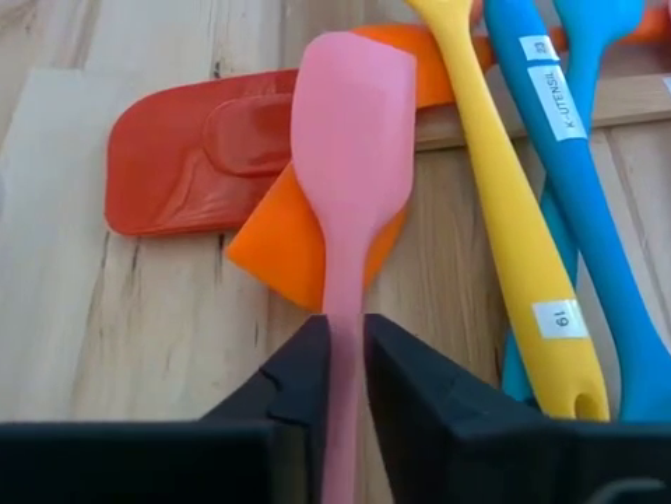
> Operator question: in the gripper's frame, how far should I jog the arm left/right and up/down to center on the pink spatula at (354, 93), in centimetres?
right 0.4 centimetres, then up 5.5 centimetres
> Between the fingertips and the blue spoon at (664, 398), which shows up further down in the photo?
the blue spoon at (664, 398)
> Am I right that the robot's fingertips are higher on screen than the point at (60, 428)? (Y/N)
Y
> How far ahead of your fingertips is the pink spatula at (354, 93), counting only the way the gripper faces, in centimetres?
4.5 centimetres
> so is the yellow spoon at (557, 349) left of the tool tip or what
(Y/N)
N
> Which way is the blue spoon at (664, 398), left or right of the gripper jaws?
right
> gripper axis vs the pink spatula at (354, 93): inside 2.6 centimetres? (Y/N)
N
